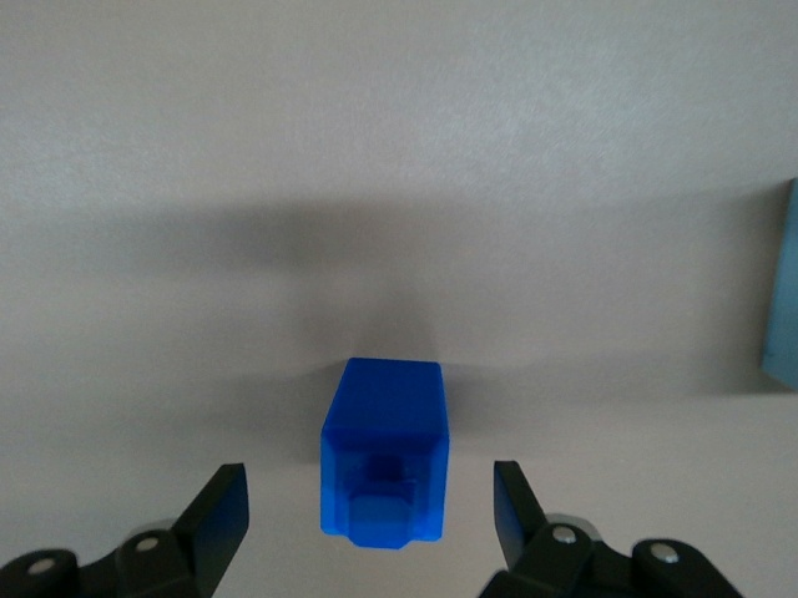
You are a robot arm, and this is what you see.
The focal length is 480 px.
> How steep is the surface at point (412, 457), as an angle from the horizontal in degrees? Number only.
12
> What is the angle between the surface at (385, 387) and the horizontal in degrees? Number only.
88
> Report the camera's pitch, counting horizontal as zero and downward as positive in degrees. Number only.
76
